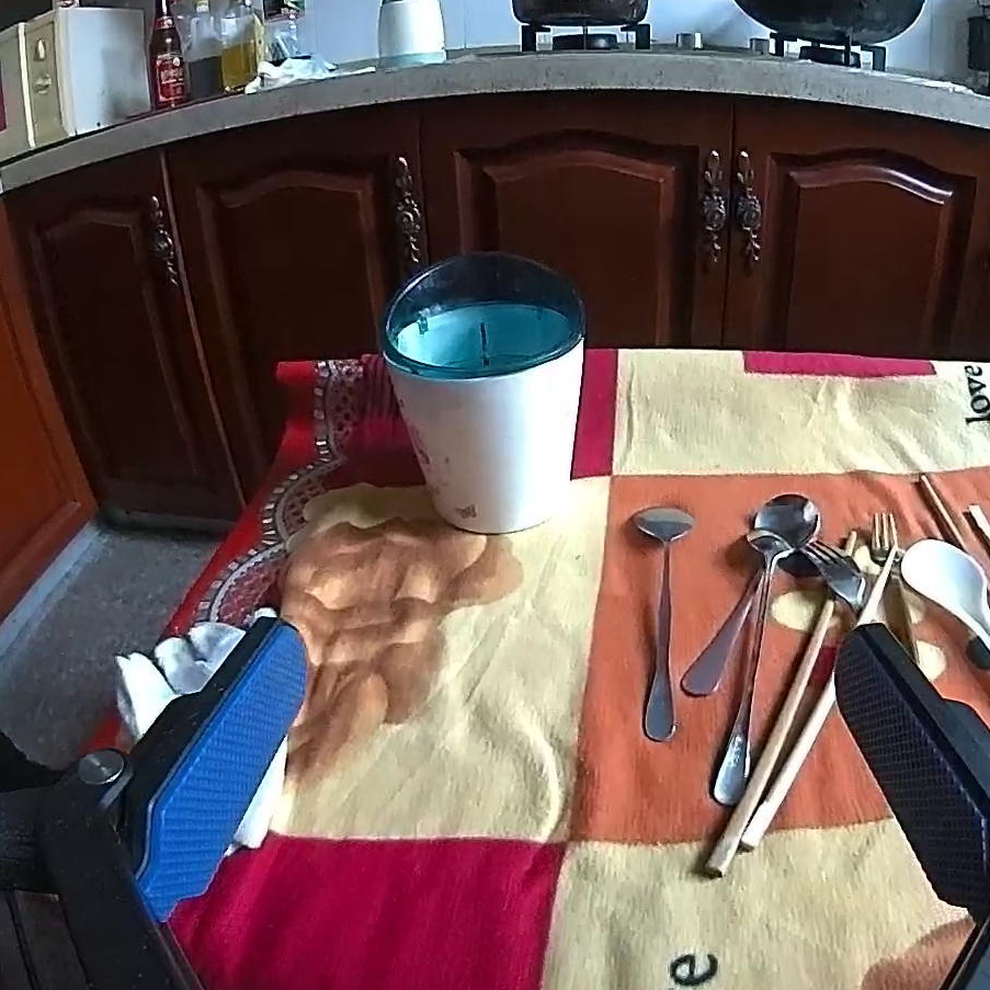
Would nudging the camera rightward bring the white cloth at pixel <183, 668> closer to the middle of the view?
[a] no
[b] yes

[a]

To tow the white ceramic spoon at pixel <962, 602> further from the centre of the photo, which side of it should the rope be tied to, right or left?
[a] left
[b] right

[b]

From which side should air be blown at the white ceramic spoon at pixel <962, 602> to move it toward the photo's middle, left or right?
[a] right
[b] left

[a]

